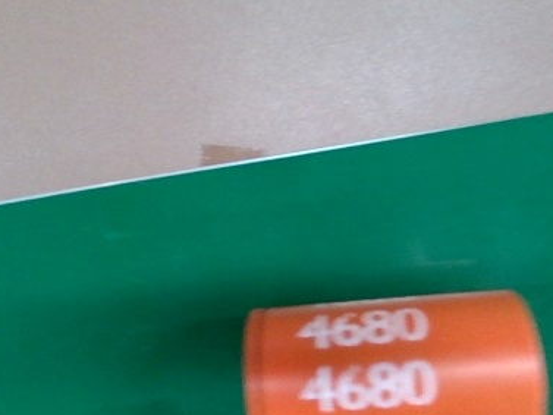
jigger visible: N
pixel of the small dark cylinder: Not found
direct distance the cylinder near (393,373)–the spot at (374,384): 0.2 inches
